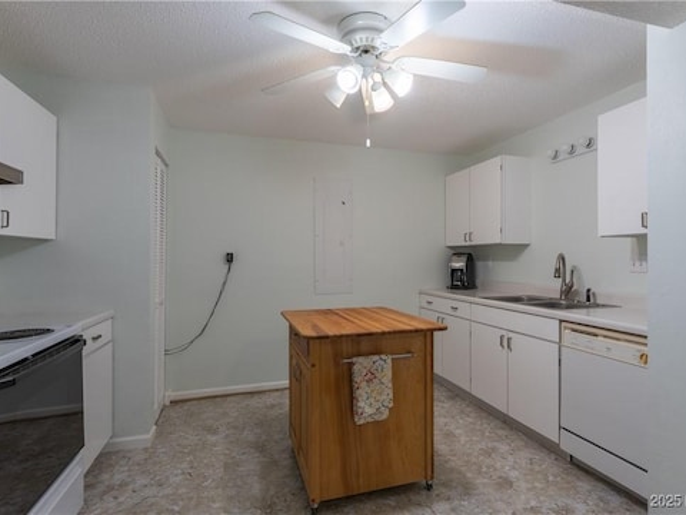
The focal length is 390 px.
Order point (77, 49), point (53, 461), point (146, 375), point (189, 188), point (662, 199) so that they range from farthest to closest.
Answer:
point (189, 188)
point (146, 375)
point (77, 49)
point (53, 461)
point (662, 199)

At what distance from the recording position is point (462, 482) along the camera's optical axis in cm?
210

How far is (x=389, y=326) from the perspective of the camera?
76.4 inches

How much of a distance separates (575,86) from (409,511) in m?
2.70

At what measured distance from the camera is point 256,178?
365 centimetres

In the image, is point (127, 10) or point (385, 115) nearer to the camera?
point (127, 10)

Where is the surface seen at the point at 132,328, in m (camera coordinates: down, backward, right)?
(0.46, -2.61, -1.36)

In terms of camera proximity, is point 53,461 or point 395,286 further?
point 395,286

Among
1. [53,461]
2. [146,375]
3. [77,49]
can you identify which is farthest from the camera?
[146,375]

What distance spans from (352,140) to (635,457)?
3139 millimetres

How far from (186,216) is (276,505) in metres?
2.44

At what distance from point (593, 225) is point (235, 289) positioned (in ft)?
9.79

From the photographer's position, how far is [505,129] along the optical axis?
131 inches

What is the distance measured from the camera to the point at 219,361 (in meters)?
3.56

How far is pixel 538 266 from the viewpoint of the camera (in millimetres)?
3257

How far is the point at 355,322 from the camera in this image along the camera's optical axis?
2.08m

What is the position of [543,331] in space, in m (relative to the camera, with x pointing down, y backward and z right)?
(0.46, -2.38, 1.27)

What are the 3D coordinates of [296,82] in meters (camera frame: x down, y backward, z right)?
(-0.92, -2.06, -0.24)

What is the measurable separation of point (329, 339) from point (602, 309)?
5.83 feet

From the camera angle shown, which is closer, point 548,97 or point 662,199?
point 662,199

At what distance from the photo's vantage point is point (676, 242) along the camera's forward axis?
1166 millimetres

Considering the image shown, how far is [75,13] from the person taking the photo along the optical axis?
184 cm

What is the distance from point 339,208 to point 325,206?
15 cm
